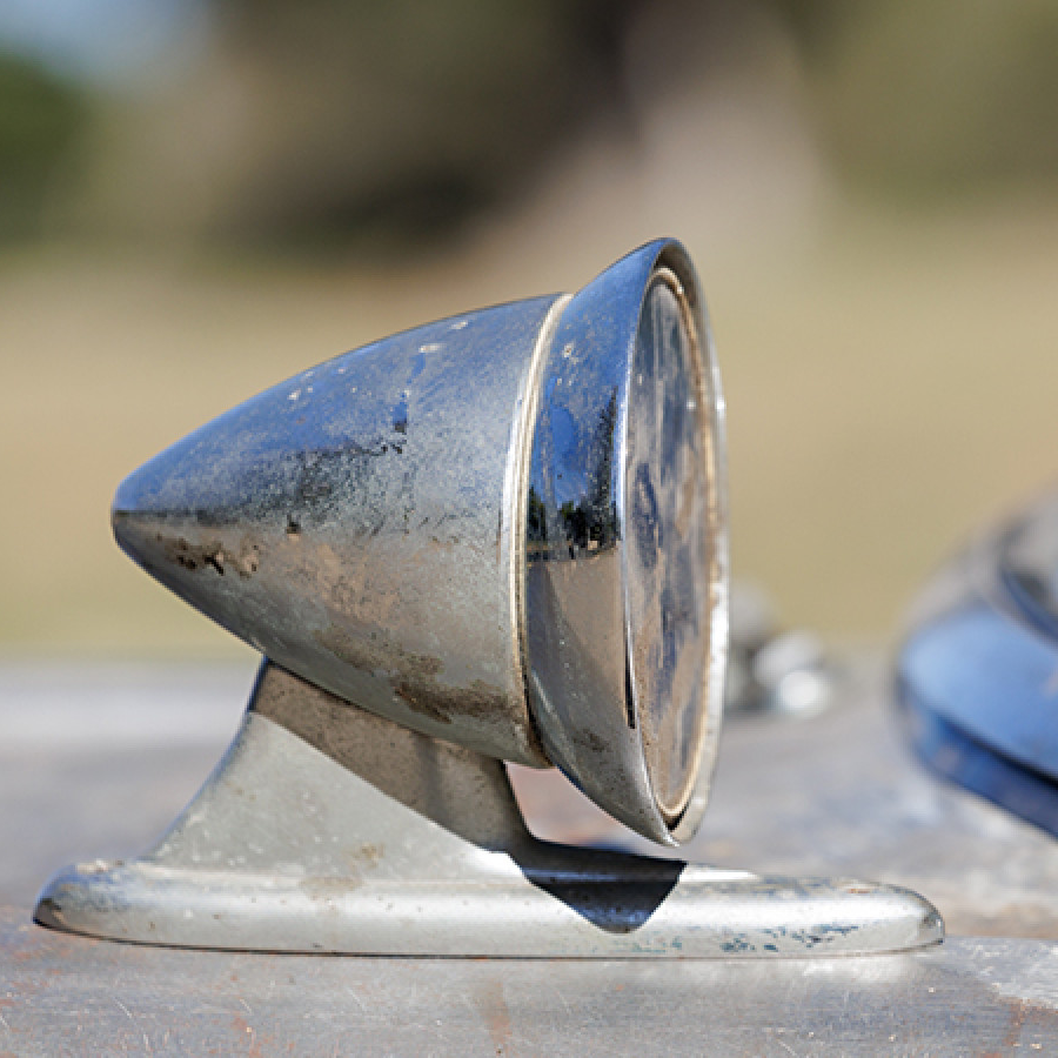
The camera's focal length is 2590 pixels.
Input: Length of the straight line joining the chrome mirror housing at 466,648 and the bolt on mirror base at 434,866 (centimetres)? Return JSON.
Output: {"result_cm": 5.1}
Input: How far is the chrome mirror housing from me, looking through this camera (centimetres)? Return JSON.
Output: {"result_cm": 40.7}
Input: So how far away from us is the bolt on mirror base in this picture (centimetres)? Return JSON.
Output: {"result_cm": 43.9}
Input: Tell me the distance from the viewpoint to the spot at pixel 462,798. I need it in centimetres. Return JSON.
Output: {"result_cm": 44.1}
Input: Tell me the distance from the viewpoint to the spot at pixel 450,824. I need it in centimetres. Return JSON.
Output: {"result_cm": 44.0}
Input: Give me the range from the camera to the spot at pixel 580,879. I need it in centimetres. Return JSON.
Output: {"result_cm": 43.7}
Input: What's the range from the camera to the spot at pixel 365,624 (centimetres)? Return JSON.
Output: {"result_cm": 41.4}
